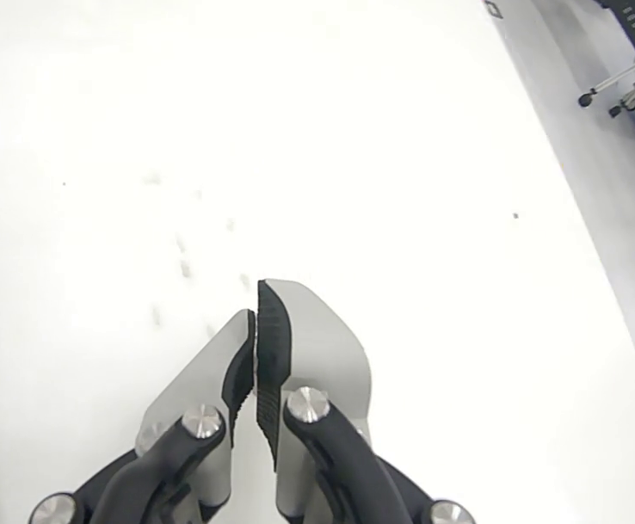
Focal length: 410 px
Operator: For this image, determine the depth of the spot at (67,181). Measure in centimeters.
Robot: Approximately 17.7cm.
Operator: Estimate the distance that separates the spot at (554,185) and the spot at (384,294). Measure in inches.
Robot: Approximately 8.8in.
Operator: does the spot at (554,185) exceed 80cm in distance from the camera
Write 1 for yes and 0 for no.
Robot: 0
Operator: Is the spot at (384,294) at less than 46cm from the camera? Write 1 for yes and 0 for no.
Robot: 1
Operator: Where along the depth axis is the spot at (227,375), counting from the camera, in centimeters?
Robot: Approximately 9.4cm.
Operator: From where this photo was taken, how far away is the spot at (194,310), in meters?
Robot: Approximately 0.183m.
